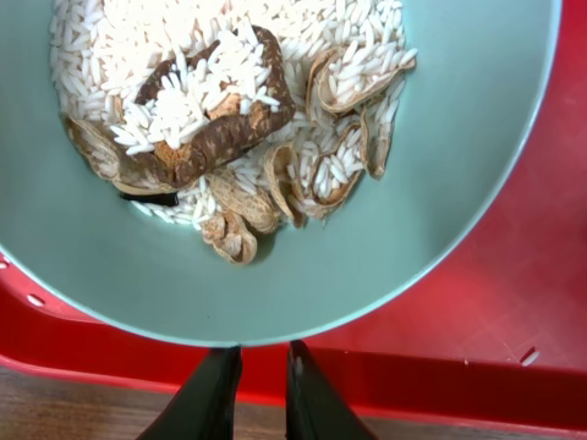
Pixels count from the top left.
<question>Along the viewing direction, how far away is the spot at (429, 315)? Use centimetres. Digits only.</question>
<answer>13.6</answer>
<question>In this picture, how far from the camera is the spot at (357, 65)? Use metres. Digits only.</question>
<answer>0.106</answer>
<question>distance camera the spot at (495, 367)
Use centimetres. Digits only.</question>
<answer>14.1</answer>
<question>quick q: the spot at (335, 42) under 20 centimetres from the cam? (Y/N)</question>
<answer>Y.</answer>
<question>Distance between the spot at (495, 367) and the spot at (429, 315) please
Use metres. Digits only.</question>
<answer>0.031</answer>
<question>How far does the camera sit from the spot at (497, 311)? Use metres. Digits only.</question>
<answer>0.136</answer>
